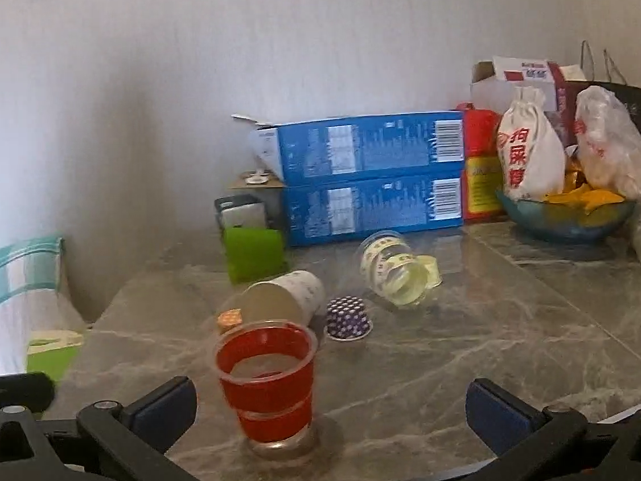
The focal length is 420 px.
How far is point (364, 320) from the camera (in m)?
0.43
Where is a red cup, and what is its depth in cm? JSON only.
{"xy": [262, 362], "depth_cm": 30.6}
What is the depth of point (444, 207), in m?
0.72
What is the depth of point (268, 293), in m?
0.41
